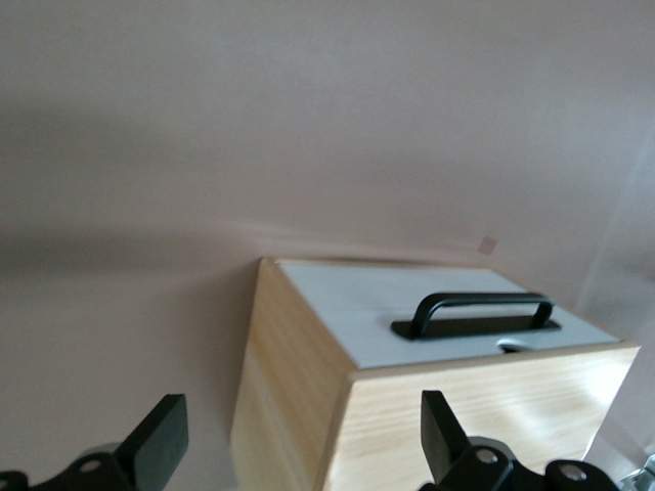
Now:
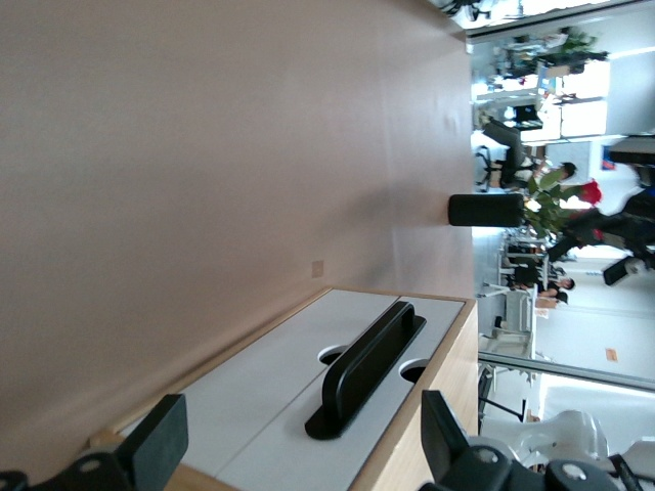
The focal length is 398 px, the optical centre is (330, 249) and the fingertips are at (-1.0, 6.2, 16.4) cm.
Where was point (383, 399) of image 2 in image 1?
[467, 345]
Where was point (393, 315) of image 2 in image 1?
[522, 300]
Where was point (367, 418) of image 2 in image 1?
[443, 346]
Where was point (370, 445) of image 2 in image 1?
[431, 358]
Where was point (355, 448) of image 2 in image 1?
[418, 352]
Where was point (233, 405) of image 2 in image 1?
[354, 289]
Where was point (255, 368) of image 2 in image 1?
[385, 281]
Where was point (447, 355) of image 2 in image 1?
[557, 358]
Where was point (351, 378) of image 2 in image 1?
[452, 321]
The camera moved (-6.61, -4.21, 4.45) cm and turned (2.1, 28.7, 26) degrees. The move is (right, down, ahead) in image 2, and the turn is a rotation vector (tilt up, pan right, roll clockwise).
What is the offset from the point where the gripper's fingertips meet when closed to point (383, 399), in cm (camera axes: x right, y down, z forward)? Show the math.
In image 1: (467, 345)
Lens distortion: small
Without the rotation = (467, 345) rotated by (-2.1, -28.7, -26) degrees = (299, 331)
Disparity in x = 299 - 383 = -84 px
Pixels from centre = 299 - 330 = -31 px
Depth = (focal length * move right - pixels from centre * move ahead) / disparity = (398 * (-6.61) - (-31) * 4.45) / (-84) = (-2630.78 - (-137.95)) / (-84) = -2492.83 / (-84) = 29.7 cm
Right of the camera = (x - centre x) * depth / focal length = (383 - 330) * 29.7 / 398 = 4.0 cm
Down from the camera = (y - centre y) * depth / focal length = (399 - 249) * 29.7 / 398 = 11.2 cm
From the fingertips = (right, down, depth) - fingertips = (4.0, 11.2, 29.7) - (-1.0, 6.2, 16.4) = (5.0, 5.0, 13.3) cm
Between the fingers? no
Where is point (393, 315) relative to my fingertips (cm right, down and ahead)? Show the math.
In image 1: (522, 300)
Lens distortion: small
Without the rotation = (522, 300) rotated by (-2.1, -28.7, -26) degrees = (321, 271)
Disparity in x = 321 - 393 = -72 px
Pixels from centre = 321 - 330 = -9 px
Depth = (focal length * move right - pixels from centre * move ahead) / disparity = (398 * (-6.61) - (-9) * 4.45) / (-72) = (-2630.78 - (-40.05)) / (-72) = -2590.73 / (-72) = 36.0 cm
Right of the camera = (x - centre x) * depth / focal length = (393 - 330) * 36.0 / 398 = 5.7 cm
Down from the camera = (y - centre y) * depth / focal length = (315 - 249) * 36.0 / 398 = 6.0 cm
From the fingertips = (right, down, depth) - fingertips = (5.7, 6.0, 36.0) - (-1.0, 6.2, 16.4) = (6.7, -0.2, 19.6) cm
Between the fingers? no
